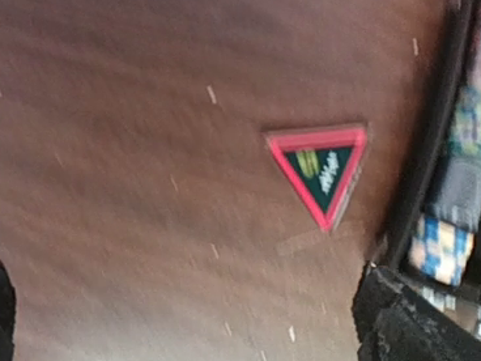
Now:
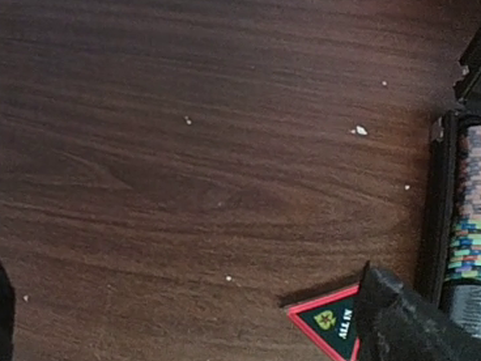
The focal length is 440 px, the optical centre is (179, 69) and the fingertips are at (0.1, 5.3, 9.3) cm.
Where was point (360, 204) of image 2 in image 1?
[362, 48]
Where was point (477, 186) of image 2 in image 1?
out of view
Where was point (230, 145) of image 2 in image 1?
out of view
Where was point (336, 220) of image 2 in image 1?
[334, 57]
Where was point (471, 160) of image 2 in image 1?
out of view
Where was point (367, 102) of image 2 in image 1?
out of view
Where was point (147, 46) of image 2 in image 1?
out of view
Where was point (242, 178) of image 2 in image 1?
out of view
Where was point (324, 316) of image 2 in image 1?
[308, 158]
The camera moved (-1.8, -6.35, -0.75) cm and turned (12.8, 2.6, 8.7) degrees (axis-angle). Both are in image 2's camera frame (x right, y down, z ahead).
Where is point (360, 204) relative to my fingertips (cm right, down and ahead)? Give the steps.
Match in image 1: (362, 48)
Lens distortion: too large to triangulate
Estimated depth ≈ 28.0 cm
Right of the camera ≈ 12.6 cm
Down from the camera ≈ 9.5 cm
From the fingertips = (right, down, depth) − fingertips = (12.6, 9.5, 28.0) − (0.1, 5.3, 9.3) = (12.5, 4.2, 18.7) cm
Between the fingers? no
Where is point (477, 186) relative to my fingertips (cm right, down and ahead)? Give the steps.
Match in image 1: out of view, so can't triangulate
Estimated depth ≈ 24.3 cm
Right of the camera ≈ 20.1 cm
Down from the camera ≈ 7.9 cm
From the fingertips = (right, down, depth) − fingertips = (20.1, 7.9, 24.3) − (0.1, 5.3, 9.3) = (20.0, 2.6, 15.0) cm
Between the fingers? no
